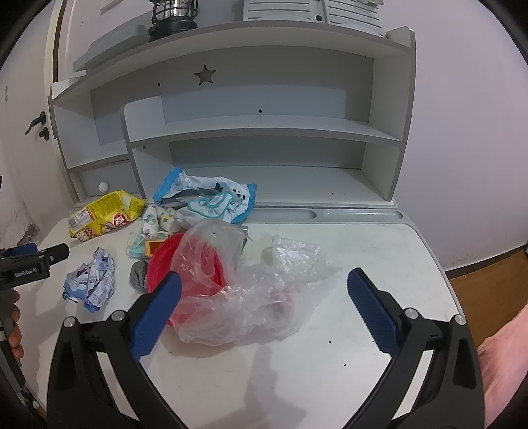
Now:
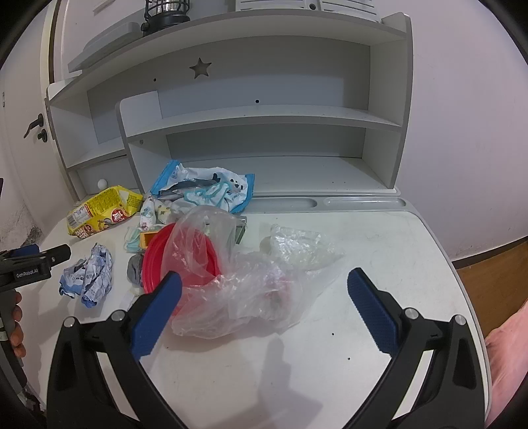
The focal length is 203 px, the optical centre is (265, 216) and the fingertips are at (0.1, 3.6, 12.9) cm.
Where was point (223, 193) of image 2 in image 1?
[227, 203]
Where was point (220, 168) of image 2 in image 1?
[223, 178]
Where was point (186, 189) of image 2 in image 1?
[190, 198]
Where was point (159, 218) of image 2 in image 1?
[161, 225]
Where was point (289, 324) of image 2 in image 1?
[289, 332]
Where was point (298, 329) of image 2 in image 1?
[297, 337]
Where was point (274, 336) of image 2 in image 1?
[275, 343]
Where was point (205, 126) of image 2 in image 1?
[209, 135]
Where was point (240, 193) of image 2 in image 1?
[242, 203]
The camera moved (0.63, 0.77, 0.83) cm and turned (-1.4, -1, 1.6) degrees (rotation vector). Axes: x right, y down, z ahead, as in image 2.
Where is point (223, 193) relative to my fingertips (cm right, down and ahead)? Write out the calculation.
Match in image 1: (227, 203)
Lens distortion: small
With the camera's turn undone = (227, 203) rotated by (1.4, 1, -1.6) degrees = (230, 199)
Parallax in x = 230 − 223 = 7 px, too small to triangulate
Depth by eye ≈ 23.9 cm
Right of the camera = (x − centre x) × depth ÷ focal length = (223 − 265) × 23.9 ÷ 203 = -4.9 cm
Down from the camera = (y − centre y) × depth ÷ focal length = (193 − 216) × 23.9 ÷ 203 = -2.7 cm
From the fingertips = (right, down, depth) − fingertips = (-4.9, -2.7, 23.9) − (0.1, 3.6, 12.9) = (-5.0, -6.3, 11.0) cm
Between the fingers? no
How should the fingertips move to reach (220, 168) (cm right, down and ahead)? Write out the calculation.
Match in image 1: (223, 178)
Lens distortion: small
With the camera's turn undone = (223, 178) rotated by (1.4, 1, -1.6) degrees = (225, 174)
Parallax in y = 174 − 168 = 6 px, too small to triangulate
Depth by eye ≈ 28.7 cm
Right of the camera ≈ -6.7 cm
Down from the camera ≈ -7.1 cm
From the fingertips = (right, down, depth) − fingertips = (-6.7, -7.1, 28.7) − (0.1, 3.6, 12.9) = (-6.8, -10.7, 15.8) cm
Between the fingers? no
